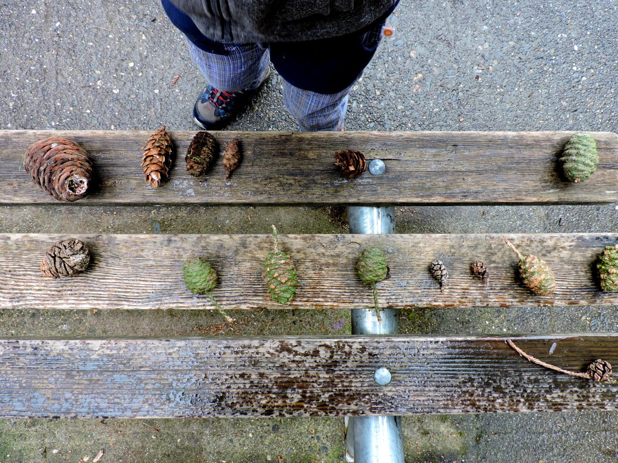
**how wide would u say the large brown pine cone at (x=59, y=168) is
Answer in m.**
It's about 0.083 m across.

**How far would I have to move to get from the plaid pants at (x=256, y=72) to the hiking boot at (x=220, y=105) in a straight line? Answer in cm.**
Best guess: 13.2 cm.

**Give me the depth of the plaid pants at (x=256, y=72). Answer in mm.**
Looks like 615 mm.

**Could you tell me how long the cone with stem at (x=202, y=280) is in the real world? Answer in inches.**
I'd put the cone with stem at (x=202, y=280) at 3.5 in.

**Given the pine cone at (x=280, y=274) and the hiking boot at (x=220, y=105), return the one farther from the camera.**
It would be the hiking boot.

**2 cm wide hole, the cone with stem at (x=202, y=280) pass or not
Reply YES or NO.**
NO

